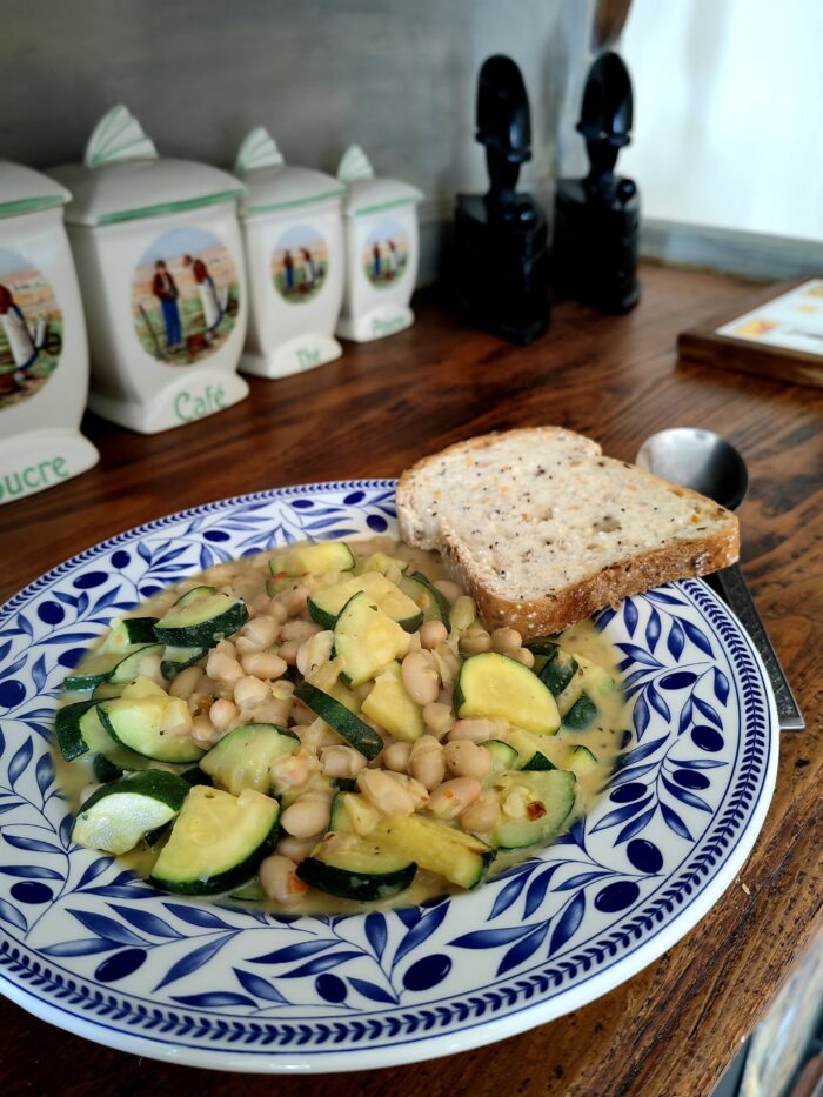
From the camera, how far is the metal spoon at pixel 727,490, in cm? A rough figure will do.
58 cm
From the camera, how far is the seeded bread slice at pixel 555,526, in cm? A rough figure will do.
54 cm
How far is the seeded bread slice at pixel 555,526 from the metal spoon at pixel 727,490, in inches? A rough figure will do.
3 in
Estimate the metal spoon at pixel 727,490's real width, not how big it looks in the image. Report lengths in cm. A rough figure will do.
4 cm
